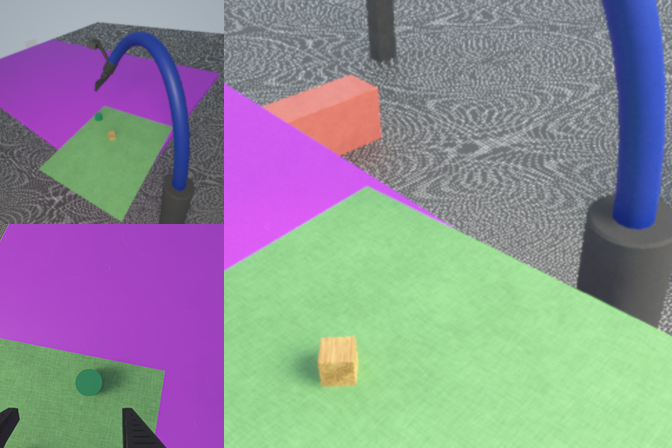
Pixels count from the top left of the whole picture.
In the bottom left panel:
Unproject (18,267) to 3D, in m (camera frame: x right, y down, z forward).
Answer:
(-0.150, -0.111, 0.368)

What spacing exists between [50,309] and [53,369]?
0.092m

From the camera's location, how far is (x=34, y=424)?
31.1 centimetres

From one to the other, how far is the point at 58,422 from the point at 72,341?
113 mm

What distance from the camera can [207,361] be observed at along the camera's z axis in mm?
315

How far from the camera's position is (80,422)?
308mm

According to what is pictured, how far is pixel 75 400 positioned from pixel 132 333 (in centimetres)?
12.5

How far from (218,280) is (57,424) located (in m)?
0.315

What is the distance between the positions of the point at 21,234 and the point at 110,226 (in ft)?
0.491

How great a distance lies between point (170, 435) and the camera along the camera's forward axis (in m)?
0.296

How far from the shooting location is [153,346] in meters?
0.325

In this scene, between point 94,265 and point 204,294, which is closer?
point 204,294

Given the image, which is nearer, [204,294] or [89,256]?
[204,294]

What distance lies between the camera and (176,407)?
30.4 centimetres

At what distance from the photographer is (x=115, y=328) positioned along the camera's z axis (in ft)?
1.096

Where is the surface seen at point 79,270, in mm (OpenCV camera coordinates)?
(-52, -105, 360)

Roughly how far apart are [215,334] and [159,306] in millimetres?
90

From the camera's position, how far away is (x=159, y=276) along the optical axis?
0.348 meters

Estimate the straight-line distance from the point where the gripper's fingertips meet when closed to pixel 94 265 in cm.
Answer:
26.8

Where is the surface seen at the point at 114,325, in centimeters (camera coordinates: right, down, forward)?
(0.4, -1.6, 33.6)

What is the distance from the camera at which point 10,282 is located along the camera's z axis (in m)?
0.363

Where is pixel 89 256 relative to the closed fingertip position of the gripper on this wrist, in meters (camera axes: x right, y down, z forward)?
(-0.009, -0.178, 0.218)
